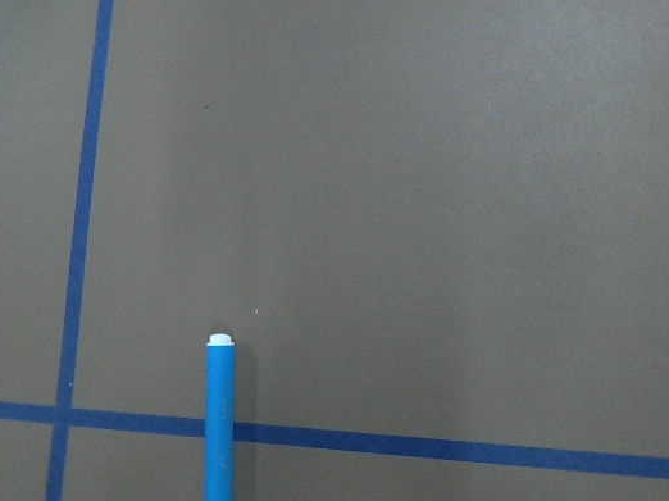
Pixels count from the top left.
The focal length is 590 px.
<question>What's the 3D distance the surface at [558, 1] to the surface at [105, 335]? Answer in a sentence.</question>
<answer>The estimated distance from the surface at [105, 335] to the surface at [558, 1] is 31.8 centimetres.</answer>
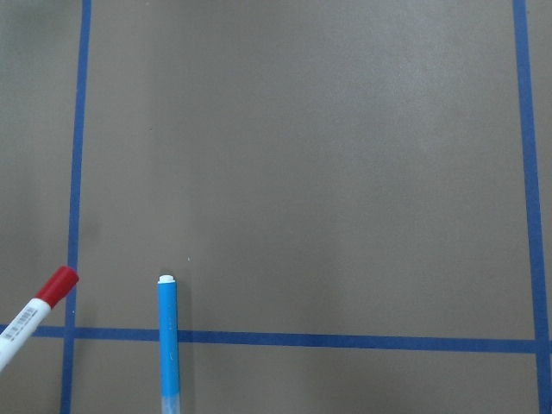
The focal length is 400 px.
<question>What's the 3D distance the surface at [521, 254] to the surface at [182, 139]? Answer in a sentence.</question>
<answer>The estimated distance from the surface at [182, 139] to the surface at [521, 254] is 30.0 centimetres.</answer>
